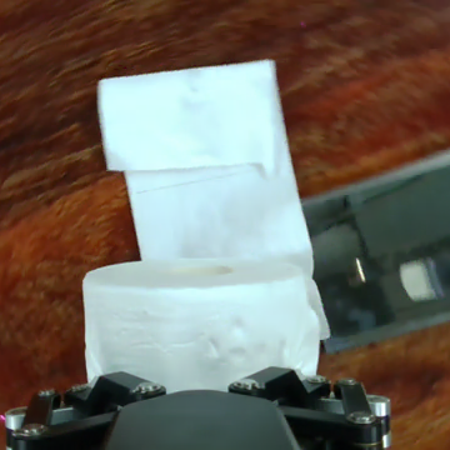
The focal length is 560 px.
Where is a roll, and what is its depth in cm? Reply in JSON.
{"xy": [198, 320], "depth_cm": 21.7}
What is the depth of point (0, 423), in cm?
36.5
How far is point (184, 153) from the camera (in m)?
0.362
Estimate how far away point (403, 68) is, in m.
0.365
